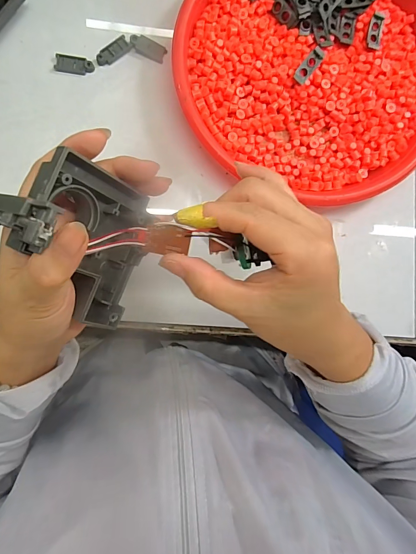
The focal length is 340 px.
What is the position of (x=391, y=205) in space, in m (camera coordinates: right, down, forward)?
(0.181, -0.074, 0.346)

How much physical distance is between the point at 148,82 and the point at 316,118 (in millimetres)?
164

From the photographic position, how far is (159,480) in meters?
0.20

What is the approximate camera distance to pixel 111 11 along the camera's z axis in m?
0.29

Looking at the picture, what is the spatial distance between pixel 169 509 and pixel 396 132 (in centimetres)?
34.7

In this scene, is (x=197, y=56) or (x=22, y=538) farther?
(x=197, y=56)

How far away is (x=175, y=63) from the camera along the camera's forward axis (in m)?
0.27

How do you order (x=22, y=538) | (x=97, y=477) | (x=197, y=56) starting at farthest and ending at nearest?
(x=197, y=56) → (x=97, y=477) → (x=22, y=538)

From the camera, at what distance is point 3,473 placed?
26.6cm

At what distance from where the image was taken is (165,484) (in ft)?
0.67

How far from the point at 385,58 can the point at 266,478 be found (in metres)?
0.36

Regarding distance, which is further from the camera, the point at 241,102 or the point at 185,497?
the point at 241,102

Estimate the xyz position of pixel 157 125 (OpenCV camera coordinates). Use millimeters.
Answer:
(-48, -145, 301)

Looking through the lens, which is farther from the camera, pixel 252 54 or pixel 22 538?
pixel 252 54

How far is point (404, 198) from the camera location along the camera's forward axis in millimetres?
347

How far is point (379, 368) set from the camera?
0.780ft

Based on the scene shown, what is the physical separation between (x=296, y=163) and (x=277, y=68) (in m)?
0.09

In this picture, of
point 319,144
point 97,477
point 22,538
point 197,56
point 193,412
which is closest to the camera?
point 22,538

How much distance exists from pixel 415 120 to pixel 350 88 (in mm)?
70

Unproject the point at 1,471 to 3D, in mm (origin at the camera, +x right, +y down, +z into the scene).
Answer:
(-159, 145, 265)

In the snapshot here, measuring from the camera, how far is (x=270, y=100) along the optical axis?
30.2cm

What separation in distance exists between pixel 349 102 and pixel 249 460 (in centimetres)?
30.8

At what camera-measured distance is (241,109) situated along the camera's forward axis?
296 millimetres
